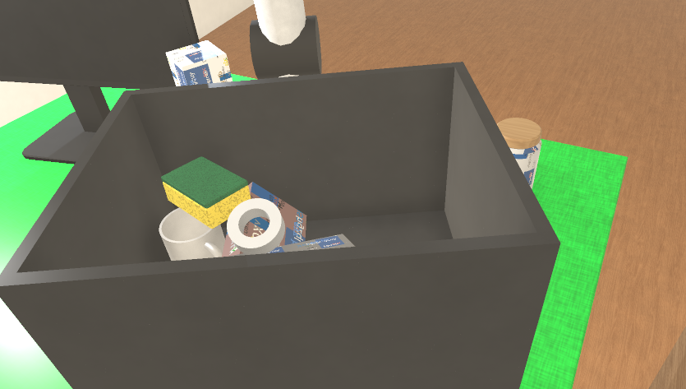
The vector from pixel <393, 206> to the sponge at <205, 191> has a length of two hundred sixty-eight millimetres.
The z-distance from the camera to the monitor at <87, 55> is eight hundred eleven millimetres.
The camera sees the sponge at <205, 191> at a depth of five hundred forty-two millimetres.
